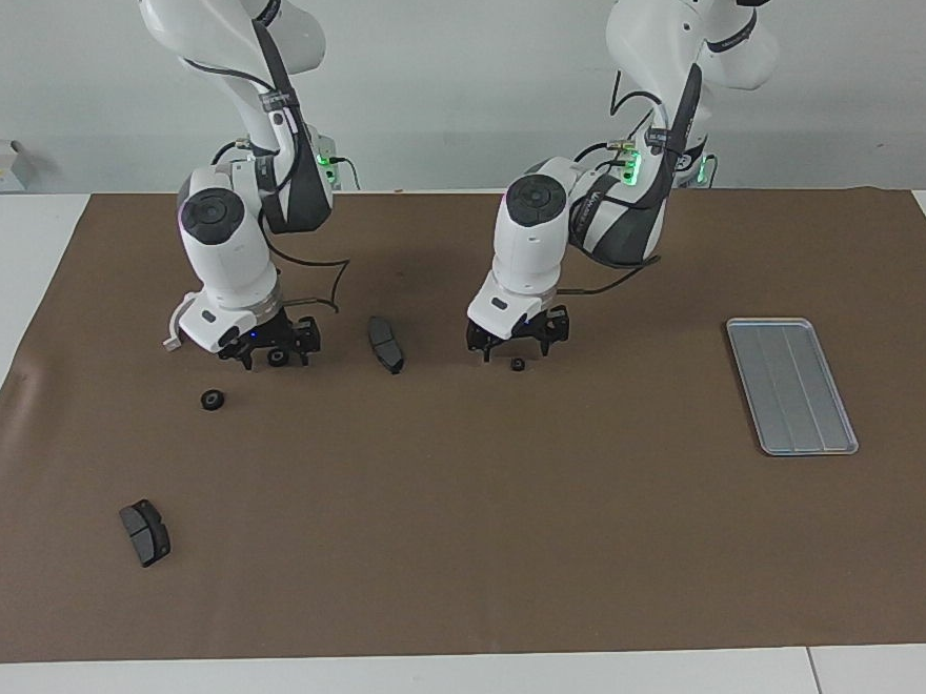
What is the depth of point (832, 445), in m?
0.948
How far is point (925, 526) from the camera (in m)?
0.883
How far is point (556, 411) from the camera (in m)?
0.973
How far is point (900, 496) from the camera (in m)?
0.905
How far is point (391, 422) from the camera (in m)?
0.958
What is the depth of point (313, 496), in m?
0.888
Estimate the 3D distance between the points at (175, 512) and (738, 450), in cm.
79.3
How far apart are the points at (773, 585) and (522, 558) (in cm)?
32.4
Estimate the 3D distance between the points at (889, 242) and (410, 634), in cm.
106.1
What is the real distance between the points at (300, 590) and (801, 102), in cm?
183.3
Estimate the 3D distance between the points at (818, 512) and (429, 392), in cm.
57.4
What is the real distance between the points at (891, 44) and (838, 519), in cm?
146.3
